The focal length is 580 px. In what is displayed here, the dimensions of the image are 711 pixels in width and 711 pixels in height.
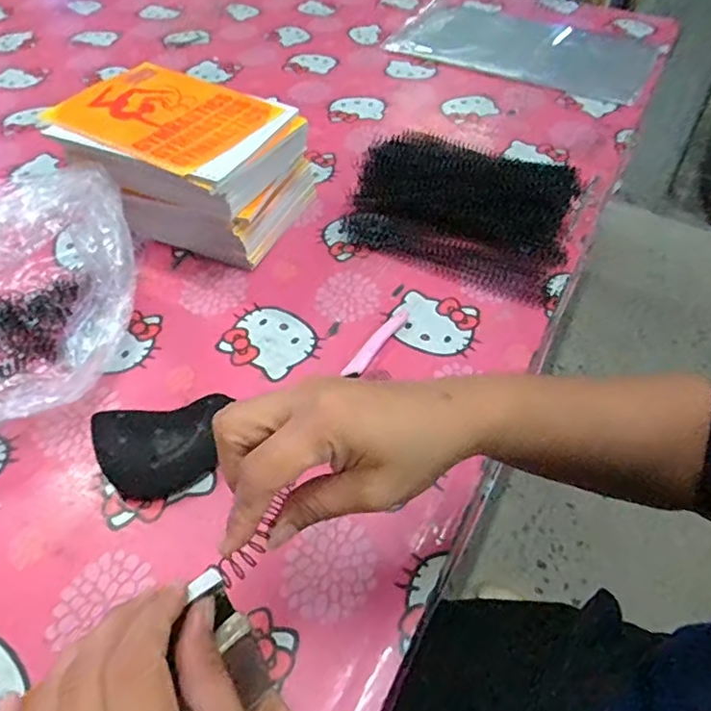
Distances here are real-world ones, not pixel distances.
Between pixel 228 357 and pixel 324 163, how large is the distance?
1.047 ft

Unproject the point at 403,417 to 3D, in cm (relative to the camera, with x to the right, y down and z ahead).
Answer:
(2.1, 2.7, 26.0)

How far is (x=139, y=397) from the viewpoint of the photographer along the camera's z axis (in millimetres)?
482

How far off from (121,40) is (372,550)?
96.1cm

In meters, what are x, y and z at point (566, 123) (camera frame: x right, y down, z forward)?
(0.287, -0.316, 0.764)

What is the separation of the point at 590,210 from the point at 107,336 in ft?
1.70

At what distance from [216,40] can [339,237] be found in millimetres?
582

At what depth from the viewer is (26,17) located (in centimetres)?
101.4

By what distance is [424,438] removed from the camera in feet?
0.86

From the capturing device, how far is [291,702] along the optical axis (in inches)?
13.82

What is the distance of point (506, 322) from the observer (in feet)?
1.78

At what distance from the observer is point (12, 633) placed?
376mm

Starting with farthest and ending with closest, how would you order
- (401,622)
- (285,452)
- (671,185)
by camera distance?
1. (671,185)
2. (401,622)
3. (285,452)

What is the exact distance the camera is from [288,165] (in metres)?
0.59

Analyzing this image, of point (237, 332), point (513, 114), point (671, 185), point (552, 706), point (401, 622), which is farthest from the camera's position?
point (671, 185)

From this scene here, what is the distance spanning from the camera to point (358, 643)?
37.4 cm

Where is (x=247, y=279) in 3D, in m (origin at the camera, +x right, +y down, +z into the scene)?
(-0.109, -0.077, 0.580)

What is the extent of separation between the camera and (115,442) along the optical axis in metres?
0.43

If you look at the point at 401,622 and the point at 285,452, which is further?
the point at 401,622

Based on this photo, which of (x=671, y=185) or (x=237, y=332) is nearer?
(x=237, y=332)

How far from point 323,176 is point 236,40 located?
447mm

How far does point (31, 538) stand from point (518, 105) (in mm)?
768

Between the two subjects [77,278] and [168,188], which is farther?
[168,188]
